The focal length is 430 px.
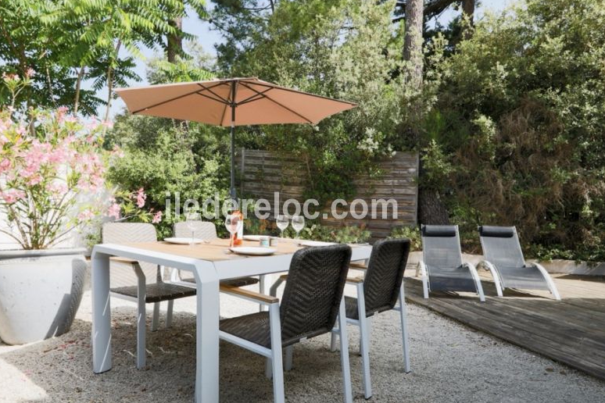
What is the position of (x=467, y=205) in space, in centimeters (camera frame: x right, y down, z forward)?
(309, 7, 823)

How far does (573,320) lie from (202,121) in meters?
4.38

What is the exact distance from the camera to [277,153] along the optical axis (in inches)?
345

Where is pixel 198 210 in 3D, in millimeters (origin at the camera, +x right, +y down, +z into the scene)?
(-2055, 177, 8291)

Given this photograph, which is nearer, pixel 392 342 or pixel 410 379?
pixel 410 379

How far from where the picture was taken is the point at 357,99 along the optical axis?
8284 mm

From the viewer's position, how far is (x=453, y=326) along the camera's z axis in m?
4.12

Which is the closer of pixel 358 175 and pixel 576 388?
pixel 576 388

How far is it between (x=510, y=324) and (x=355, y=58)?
6.05 meters

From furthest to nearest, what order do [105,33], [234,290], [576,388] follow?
[105,33], [576,388], [234,290]

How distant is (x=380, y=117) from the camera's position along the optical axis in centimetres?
832

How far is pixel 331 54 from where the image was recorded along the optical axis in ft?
27.6

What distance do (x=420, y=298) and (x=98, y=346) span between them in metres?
3.61

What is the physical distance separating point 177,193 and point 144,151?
1.41 metres

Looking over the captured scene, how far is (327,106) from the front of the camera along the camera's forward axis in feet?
15.2

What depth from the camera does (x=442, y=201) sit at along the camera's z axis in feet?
27.8

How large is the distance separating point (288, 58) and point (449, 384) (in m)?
7.66

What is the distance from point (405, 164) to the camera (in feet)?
27.5

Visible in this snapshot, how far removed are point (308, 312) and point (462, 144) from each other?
23.1 feet

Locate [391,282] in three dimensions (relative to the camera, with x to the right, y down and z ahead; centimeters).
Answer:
(59, 53, 285)

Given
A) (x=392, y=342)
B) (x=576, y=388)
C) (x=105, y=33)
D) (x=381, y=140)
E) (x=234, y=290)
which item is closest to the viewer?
(x=234, y=290)

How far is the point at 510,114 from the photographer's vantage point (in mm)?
8096
